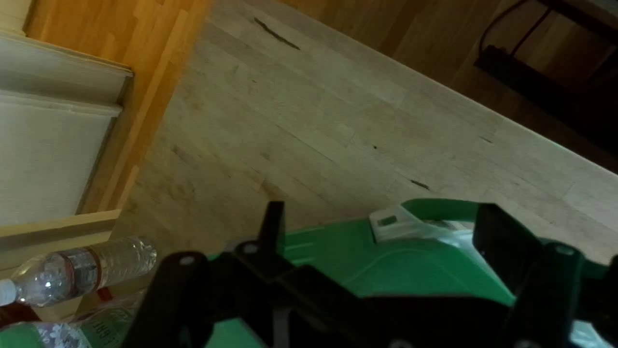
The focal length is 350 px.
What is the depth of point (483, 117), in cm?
36.9
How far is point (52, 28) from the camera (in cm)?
208.4
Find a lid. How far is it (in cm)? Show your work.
Position in the image: (7, 285)
Opposite edges: (8, 279), (8, 304)
Apparent span = 304 - 279 = 25 px
Actual span ≈ 2.7 cm
Depth = focal length × actual span / apparent span = 350 × 2.7 / 25 = 37.8 cm
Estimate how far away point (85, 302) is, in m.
0.577
